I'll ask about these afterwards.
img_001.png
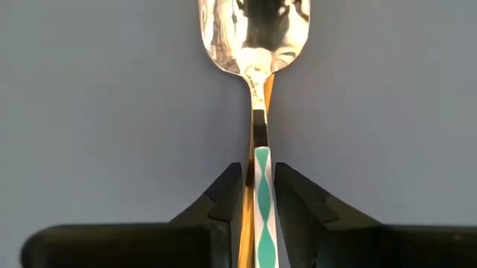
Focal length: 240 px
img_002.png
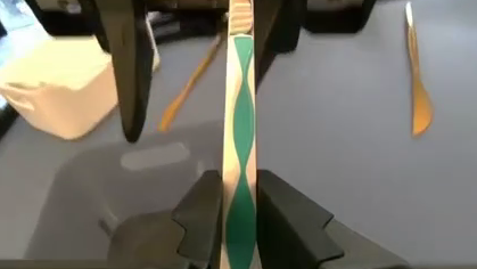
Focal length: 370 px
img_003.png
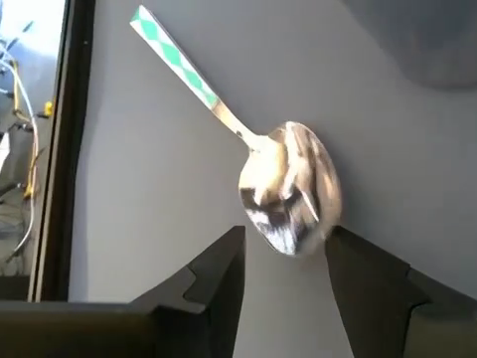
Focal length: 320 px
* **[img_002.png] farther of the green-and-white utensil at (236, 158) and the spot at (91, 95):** The spot at (91, 95)
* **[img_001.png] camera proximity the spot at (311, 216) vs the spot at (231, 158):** The spot at (311, 216)
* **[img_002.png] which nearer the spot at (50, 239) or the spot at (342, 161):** The spot at (50, 239)
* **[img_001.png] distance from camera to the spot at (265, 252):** 89 mm
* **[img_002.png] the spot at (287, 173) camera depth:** 319 mm
